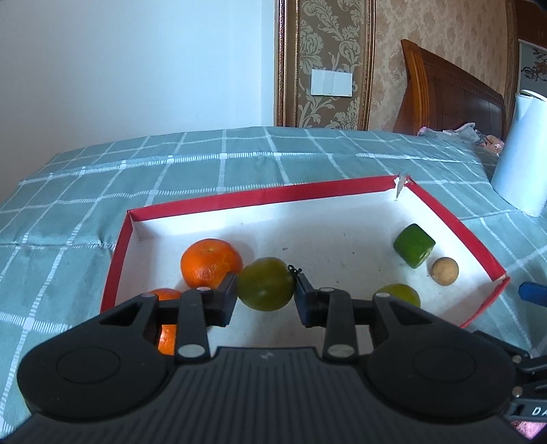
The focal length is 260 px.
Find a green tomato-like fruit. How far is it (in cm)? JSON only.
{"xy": [266, 282], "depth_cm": 12.9}
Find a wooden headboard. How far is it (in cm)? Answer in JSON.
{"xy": [443, 96], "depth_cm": 94.1}
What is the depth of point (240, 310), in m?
0.172
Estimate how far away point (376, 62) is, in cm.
83.4
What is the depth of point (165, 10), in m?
0.523
